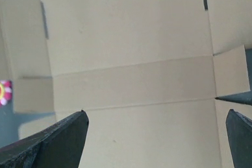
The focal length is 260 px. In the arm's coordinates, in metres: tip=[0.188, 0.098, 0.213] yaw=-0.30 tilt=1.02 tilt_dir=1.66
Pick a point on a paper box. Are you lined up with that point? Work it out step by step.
Paper box: at (130, 20)
Going straight down, the gripper lands at: (242, 102)
Gap right in the picture ≈ -0.158 m
Gap up in the picture ≈ 0.121 m
Picture right, in the arm's axes = (cos(yaw), sin(yaw)) = (cos(-0.30), sin(-0.30)) = (0.955, -0.296)
Picture up, in the arm's axes = (-sin(yaw), cos(yaw)) = (0.296, 0.955)
Move = gap right × picture right + gap up × picture up = -0.158 × (0.955, -0.296) + 0.121 × (0.296, 0.955) = (-0.115, 0.162) m
New position = tip + move = (0.188, 0.098) + (-0.115, 0.162) = (0.073, 0.260) m
Length of the move = √((-0.115)² + 0.162²) = 0.199 m
Lined up (within 0.02 m)? 0.199 ≥ 0.02, so no
